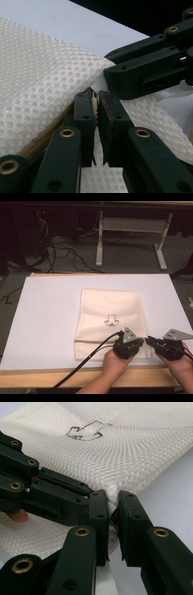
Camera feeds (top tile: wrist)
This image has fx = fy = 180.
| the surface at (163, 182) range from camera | 49 millimeters |
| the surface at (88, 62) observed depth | 101 millimeters |
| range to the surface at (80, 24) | 286 millimeters |
